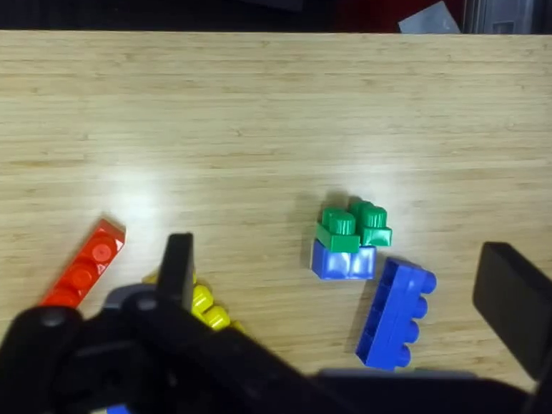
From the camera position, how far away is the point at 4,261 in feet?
1.769

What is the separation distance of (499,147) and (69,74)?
0.492 meters

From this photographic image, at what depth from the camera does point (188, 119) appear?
0.550m

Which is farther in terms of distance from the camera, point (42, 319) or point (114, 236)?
point (114, 236)

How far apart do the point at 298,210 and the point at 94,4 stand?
1.086 m

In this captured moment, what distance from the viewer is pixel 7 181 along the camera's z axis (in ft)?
1.716

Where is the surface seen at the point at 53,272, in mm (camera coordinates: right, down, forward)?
(-239, 71, 553)

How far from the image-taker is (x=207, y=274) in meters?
0.589

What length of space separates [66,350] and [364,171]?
0.531 meters

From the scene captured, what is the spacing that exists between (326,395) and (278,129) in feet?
1.659

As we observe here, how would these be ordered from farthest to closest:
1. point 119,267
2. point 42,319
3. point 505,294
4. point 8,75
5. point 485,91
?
1. point 485,91
2. point 119,267
3. point 8,75
4. point 505,294
5. point 42,319

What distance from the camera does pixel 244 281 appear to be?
0.601 meters

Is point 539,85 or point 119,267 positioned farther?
point 539,85

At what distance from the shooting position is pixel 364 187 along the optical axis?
23.94 inches

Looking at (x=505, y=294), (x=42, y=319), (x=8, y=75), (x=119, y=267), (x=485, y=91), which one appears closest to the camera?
(x=42, y=319)

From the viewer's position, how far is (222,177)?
569 mm

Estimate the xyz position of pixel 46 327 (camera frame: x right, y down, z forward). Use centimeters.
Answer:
(-4.4, 2.3, 10.0)

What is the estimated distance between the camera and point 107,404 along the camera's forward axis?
0.113 m

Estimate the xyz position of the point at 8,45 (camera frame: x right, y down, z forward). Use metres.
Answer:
(-0.262, -0.159, 0.497)

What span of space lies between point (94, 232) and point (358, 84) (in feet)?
1.084

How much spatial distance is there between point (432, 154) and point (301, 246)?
18.6 centimetres

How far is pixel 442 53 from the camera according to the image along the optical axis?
0.598 meters
